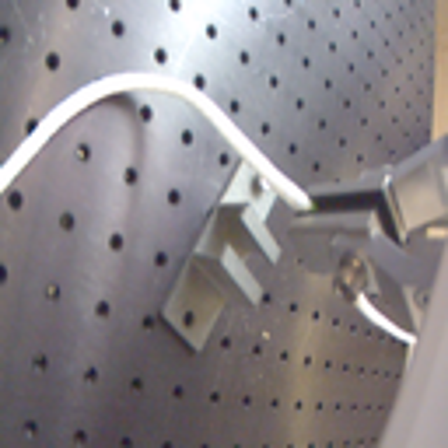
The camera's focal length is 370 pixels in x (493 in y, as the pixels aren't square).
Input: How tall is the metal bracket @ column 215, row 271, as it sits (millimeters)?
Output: 29 millimetres
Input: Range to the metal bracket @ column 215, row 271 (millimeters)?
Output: 184 millimetres
